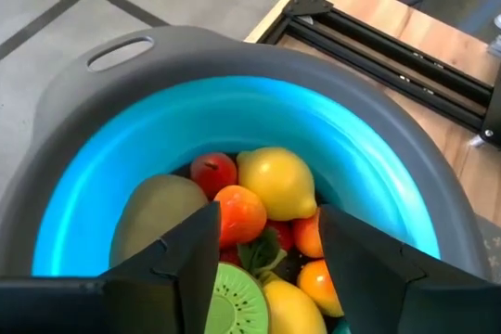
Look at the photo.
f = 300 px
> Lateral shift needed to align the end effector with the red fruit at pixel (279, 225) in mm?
12 mm right
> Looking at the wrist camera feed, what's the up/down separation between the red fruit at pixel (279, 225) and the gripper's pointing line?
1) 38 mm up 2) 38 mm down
2)
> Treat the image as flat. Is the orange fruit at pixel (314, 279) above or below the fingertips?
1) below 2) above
1)
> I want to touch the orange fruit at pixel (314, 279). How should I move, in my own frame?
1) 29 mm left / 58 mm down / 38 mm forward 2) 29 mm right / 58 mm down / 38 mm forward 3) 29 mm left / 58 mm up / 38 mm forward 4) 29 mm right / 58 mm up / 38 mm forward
2)
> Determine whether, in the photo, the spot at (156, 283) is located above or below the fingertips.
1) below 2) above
1)
